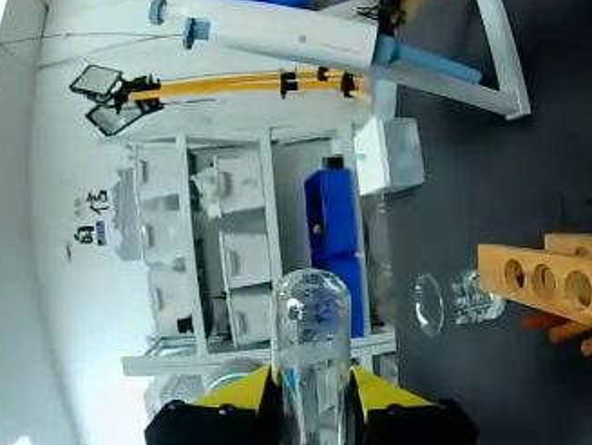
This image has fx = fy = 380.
Could you estimate how far pixel (102, 4) is from the camera (m)? No need to be exact.
2.3m
Let me know the depth of pixel (364, 217). (Unit: m) No need to be exact.
2.2m
Is pixel (118, 104) more in the foreground than pixel (591, 228)?
No
Estimate depth: pixel (547, 322). (Unit: m) No need to be exact.
0.2m
How far away from the viewer does pixel (257, 344) sit (m)? No need to be exact.
1.9m
